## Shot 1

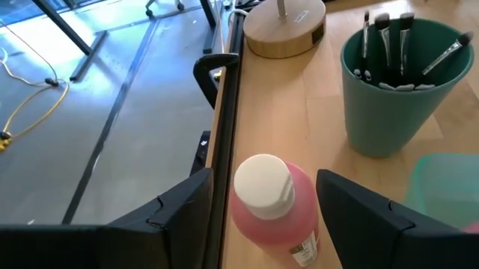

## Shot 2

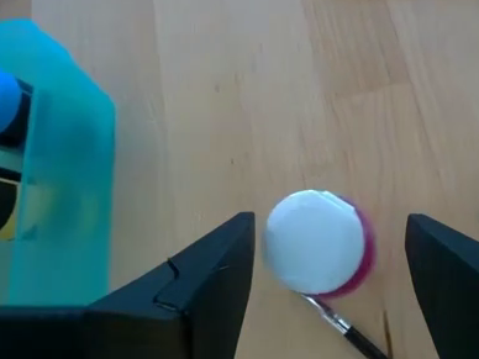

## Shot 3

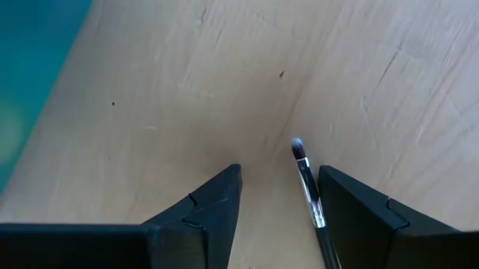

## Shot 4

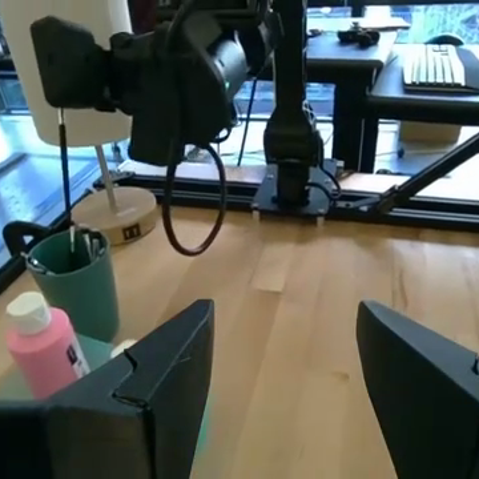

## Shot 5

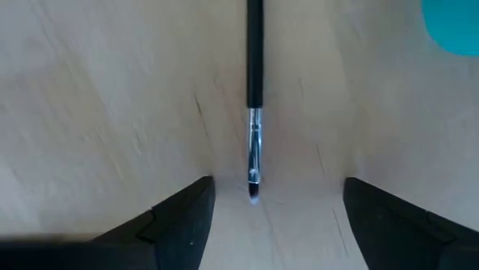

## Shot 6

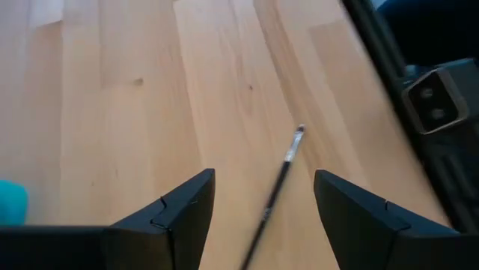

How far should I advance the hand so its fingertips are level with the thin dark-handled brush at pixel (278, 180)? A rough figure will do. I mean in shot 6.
about 92 mm
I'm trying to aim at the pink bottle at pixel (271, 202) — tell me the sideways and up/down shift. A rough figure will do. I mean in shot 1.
right: 3 mm; down: 8 mm
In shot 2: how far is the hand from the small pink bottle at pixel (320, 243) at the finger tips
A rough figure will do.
about 7 mm
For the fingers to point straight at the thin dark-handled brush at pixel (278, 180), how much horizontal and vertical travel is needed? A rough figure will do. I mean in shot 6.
right: 22 mm; down: 53 mm
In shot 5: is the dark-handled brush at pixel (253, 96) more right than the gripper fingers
no
